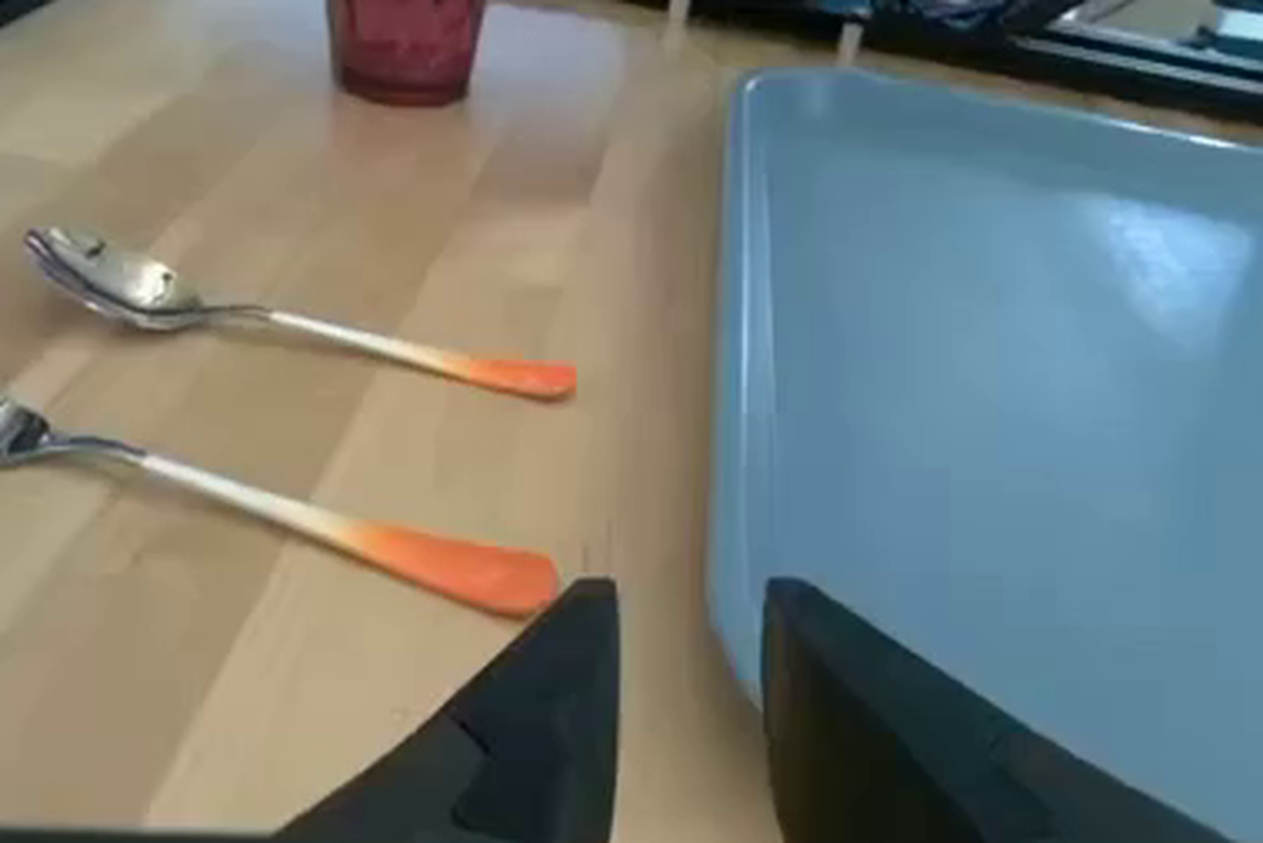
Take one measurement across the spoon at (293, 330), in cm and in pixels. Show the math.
True size ≈ 15.8 cm
Edges: (39, 261), (544, 399)
Size in the image = √((544 − 39)² + (399 − 261)²) = 524 px
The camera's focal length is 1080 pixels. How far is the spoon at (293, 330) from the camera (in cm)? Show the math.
Depth = focal length × true size / size in the image = 1080 × 15.8 / 524 = 32.6 cm
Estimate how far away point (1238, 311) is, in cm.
44.9
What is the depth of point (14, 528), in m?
0.26
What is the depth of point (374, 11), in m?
0.46
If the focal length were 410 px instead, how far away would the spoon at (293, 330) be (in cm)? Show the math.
Depth = focal length × true size / size in the image = 410 × 15.8 / 524 = 12.4 cm
